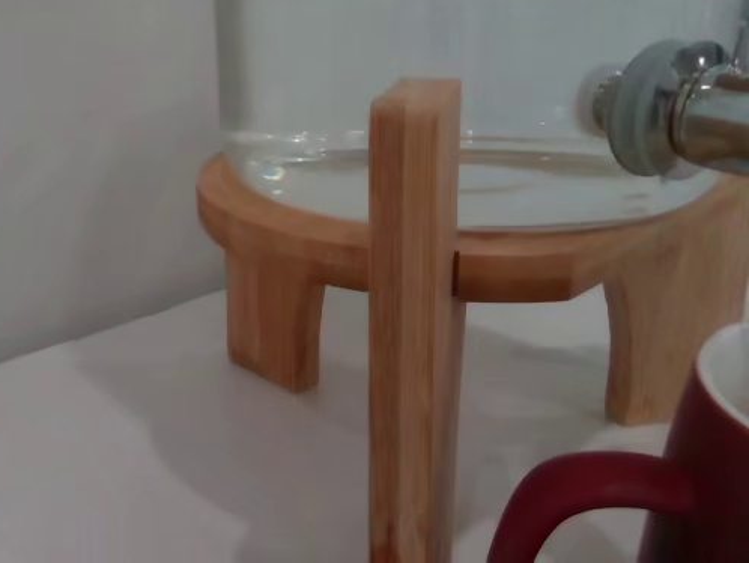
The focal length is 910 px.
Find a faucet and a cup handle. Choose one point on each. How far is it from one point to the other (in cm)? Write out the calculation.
Faucet: at (689, 110), depth ≈ 21.1 cm
Cup handle: at (567, 497), depth ≈ 18.3 cm
Gap in the image plane ≈ 8.8 cm
Depth gap = 21.1 - 18.3 = 2.8 cm
Straight-line distance = √(gap in the image plane² + depth gap²) = √(8.8² + 2.8²) = 9.2 cm
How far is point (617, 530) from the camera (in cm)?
28.1
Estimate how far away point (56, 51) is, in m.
0.384
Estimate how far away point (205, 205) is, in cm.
26.8
